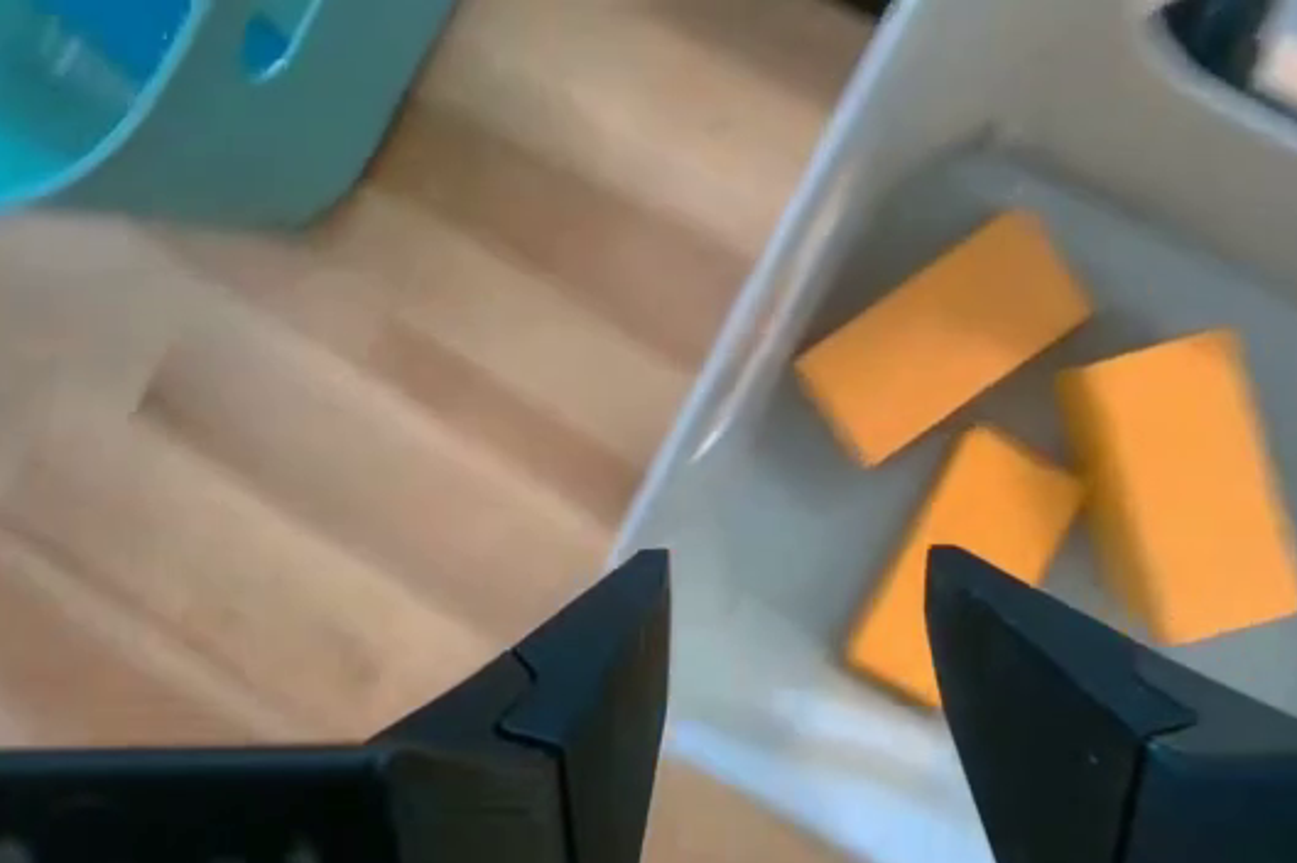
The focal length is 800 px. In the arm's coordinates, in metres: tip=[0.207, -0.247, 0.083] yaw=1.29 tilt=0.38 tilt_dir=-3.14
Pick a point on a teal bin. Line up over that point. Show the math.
Teal bin: pixel (172, 109)
Spot straight below the gripper: (810, 517)
Gap right in the image ~ -0.105 m
Gap up in the image ~ 0.075 m
Image right, in the arm's axes = (cos(yaw), sin(yaw)) = (cos(1.29), sin(1.29)) = (0.277, 0.961)
Image up, in the arm's axes = (-sin(yaw), cos(yaw)) = (-0.961, 0.277)
Move = gap right * image right + gap up * image up = -0.105 * (0.277, 0.961) + 0.075 * (-0.961, 0.277) = (-0.101, -0.080) m
Target = tip + move = (0.207, -0.247) + (-0.101, -0.080) = (0.106, -0.327) m
Length of the move = sqrt((-0.101)**2 + (-0.080)**2) = 0.129 m
Already lined up (within 0.02 m)? 0.129 >= 0.02, so no
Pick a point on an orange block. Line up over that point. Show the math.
Orange block: pixel (1192, 528)
Spot straight below the gripper: (810, 517)
Gap right in the image ~ 0.081 m
Gap up in the image ~ 0.001 m
Image right, in the arm's axes = (cos(yaw), sin(yaw)) = (cos(1.29), sin(1.29)) = (0.277, 0.961)
Image up, in the arm's axes = (-sin(yaw), cos(yaw)) = (-0.961, 0.277)
Move = gap right * image right + gap up * image up = 0.081 * (0.277, 0.961) + 0.001 * (-0.961, 0.277) = (0.021, 0.078) m
Target = tip + move = (0.207, -0.247) + (0.021, 0.078) = (0.228, -0.169) m
Length of the move = sqrt(0.021**2 + 0.078**2) = 0.081 m
Already lined up (within 0.02 m)? 0.081 >= 0.02, so no
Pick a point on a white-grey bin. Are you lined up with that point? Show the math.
White-grey bin: pixel (1028, 101)
Spot straight below the gripper: (810, 517)
Gap right in the image ~ 0.046 m
Gap up in the image ~ 0.090 m
Image right, in the arm's axes = (cos(yaw), sin(yaw)) = (cos(1.29), sin(1.29)) = (0.277, 0.961)
Image up, in the arm's axes = (-sin(yaw), cos(yaw)) = (-0.961, 0.277)
Move = gap right * image right + gap up * image up = 0.046 * (0.277, 0.961) + 0.090 * (-0.961, 0.277) = (-0.074, 0.069) m
Target = tip + move = (0.207, -0.247) + (-0.074, 0.069) = (0.133, -0.178) m
Length of the move = sqrt((-0.074)**2 + 0.069**2) = 0.101 m
Lined up (within 0.02 m)? 0.101 >= 0.02, so no
